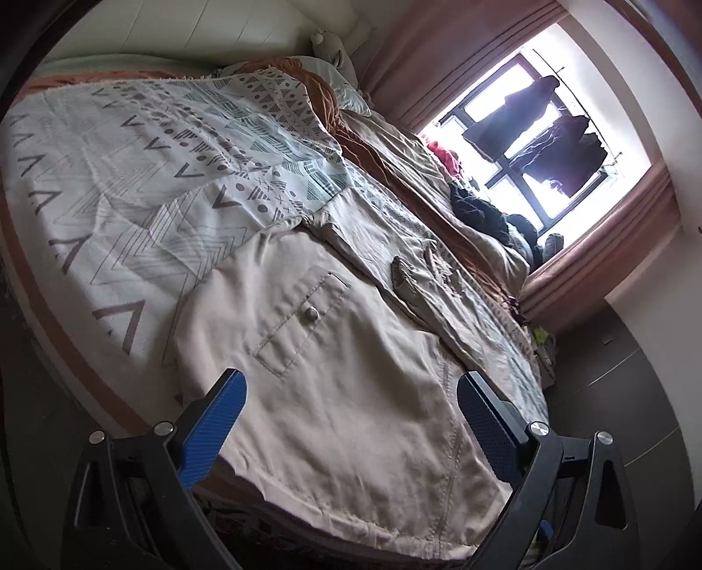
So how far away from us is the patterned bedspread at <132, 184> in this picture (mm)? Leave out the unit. 190
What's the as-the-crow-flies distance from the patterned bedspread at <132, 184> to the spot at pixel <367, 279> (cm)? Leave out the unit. 33.3
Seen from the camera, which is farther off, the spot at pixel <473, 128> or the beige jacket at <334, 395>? spot at pixel <473, 128>
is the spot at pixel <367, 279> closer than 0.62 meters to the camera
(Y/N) Y
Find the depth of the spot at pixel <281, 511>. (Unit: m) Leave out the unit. 0.121
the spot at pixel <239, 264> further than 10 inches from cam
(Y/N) N
